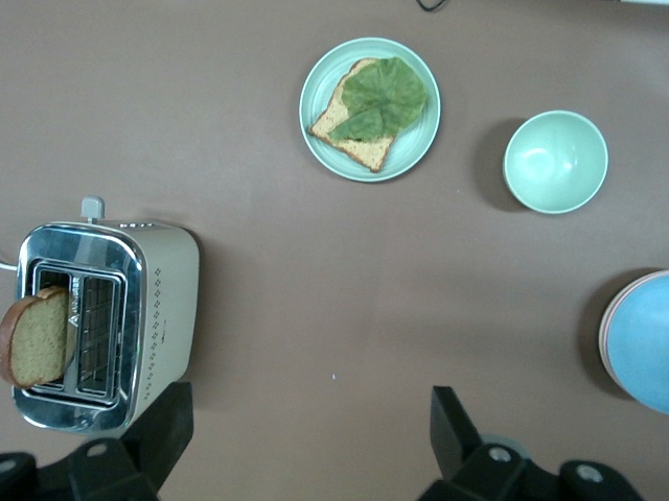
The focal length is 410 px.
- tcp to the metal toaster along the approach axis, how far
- 11.6 inches
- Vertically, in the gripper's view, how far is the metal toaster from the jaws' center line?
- 0.6 inches up
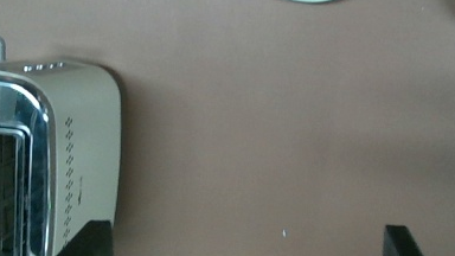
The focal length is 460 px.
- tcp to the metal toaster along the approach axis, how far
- 10.8 inches
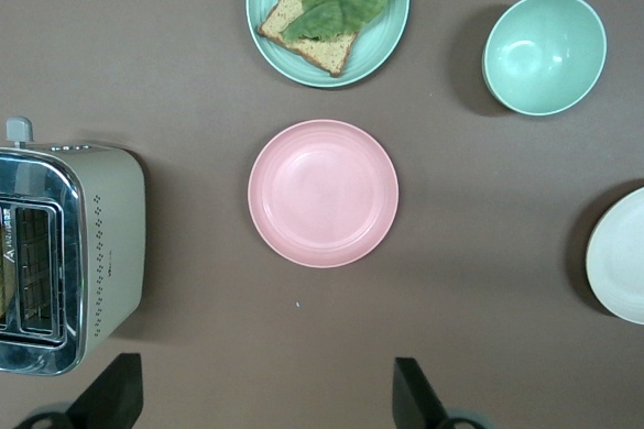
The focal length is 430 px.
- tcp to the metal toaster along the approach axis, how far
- 10.8 inches
